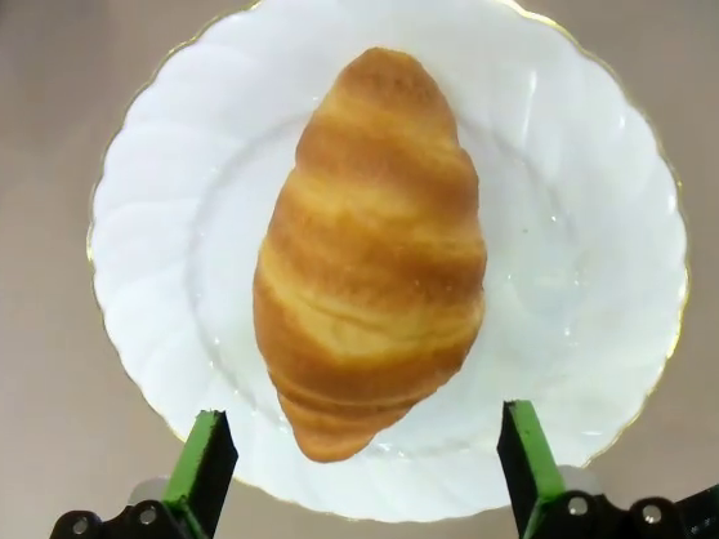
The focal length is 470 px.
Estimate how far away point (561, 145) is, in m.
0.119
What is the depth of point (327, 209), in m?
0.111
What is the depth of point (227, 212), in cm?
14.6
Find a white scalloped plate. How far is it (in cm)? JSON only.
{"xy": [581, 219], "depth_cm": 13.1}
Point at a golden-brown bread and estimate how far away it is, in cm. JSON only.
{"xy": [373, 258], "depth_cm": 11.1}
